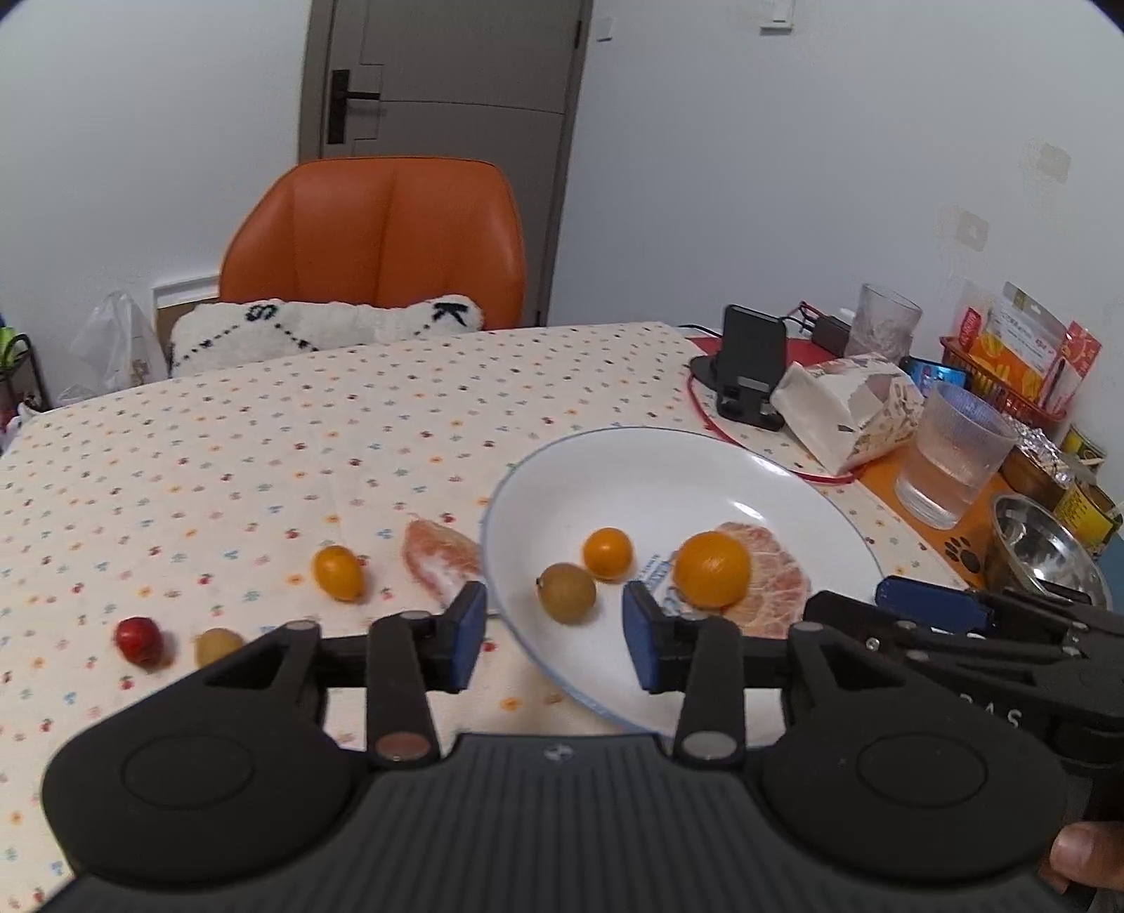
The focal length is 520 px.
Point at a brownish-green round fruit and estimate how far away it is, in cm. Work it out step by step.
Position in the image: (567, 590)
Edge pixels: (545, 570), (588, 613)
Size in pixels = √((588 − 545)² + (613 − 570)²) = 61 px
Actual size ≈ 2.7 cm
Depth = focal length × actual size / size in pixels = 520 × 2.7 / 61 = 23.0 cm
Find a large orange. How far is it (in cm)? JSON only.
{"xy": [711, 575], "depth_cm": 23.1}
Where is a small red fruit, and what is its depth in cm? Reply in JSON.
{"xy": [138, 638], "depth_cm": 16.6}
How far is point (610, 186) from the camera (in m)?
1.41
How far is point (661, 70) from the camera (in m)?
1.08
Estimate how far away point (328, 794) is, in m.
0.05
